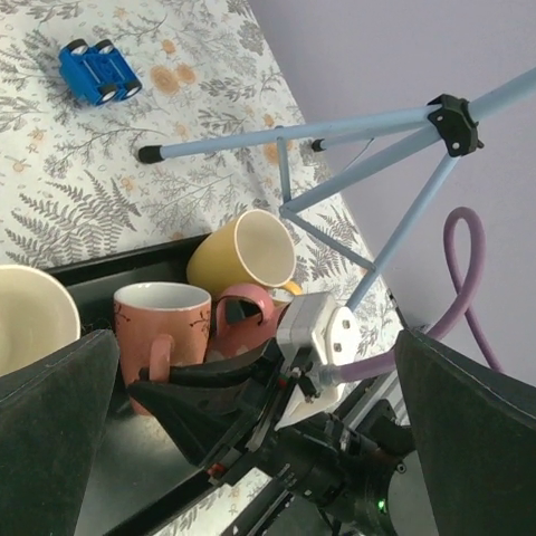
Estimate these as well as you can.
Operator: Would a person carrying the black tray at (x=143, y=486) over to the mug at (x=245, y=254) have to move it toward the right or the left side of the photo?
Robot: right
Operator: Tell me if the pink handle at (x=241, y=290) is up or down from the black tray at (x=143, y=486) in this photo.
Robot: up
Operator: Against the black tray at (x=143, y=486), is the mug at (x=245, y=254) down or up in the picture?
Robot: up
Operator: The pink handle at (x=241, y=290) doesn't move. Which way, right or left, does the black tray at (x=143, y=486) need to travel in the image to reach it?
Robot: right
